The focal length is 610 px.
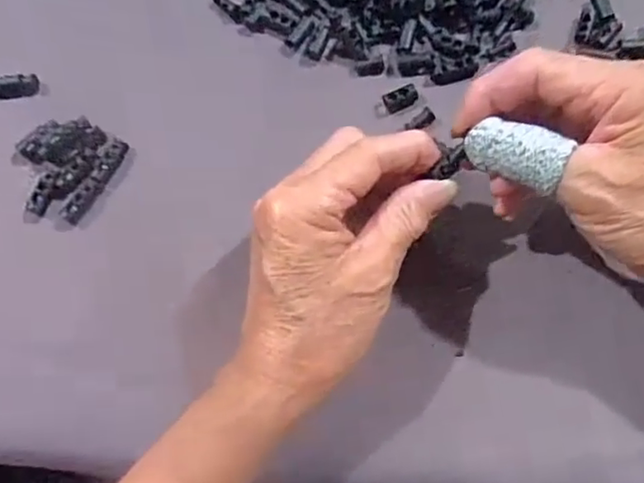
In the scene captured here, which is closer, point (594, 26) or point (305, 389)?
point (305, 389)

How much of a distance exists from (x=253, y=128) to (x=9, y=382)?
353 mm

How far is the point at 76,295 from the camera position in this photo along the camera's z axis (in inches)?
22.52

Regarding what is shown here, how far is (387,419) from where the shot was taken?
0.291m

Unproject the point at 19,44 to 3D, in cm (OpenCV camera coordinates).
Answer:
(-25.4, -16.7, 57.9)

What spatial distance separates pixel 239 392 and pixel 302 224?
2.83 inches

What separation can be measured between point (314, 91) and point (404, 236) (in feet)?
1.588

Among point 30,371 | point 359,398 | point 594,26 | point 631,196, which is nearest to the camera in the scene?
point 631,196

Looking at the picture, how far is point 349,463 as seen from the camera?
28.7 centimetres

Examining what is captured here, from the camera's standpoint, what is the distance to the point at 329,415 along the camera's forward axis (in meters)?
0.289

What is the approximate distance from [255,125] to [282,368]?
1.652ft

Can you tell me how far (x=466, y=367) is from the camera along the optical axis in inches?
11.47

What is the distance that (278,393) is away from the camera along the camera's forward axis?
240 millimetres

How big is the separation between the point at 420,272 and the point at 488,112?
0.286 feet

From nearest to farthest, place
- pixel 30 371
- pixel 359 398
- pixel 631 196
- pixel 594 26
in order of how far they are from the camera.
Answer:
pixel 631 196, pixel 359 398, pixel 594 26, pixel 30 371

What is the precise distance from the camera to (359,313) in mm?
246

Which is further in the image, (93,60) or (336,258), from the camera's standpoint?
(93,60)

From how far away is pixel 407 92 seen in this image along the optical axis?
32.7cm

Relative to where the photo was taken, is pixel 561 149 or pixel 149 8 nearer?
pixel 561 149

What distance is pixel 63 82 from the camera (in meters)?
0.603

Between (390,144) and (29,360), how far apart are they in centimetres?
40.0

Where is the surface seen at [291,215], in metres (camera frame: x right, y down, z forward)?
(-0.010, -0.009, 0.238)

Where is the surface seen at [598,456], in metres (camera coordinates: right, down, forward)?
(0.134, 0.104, 0.272)
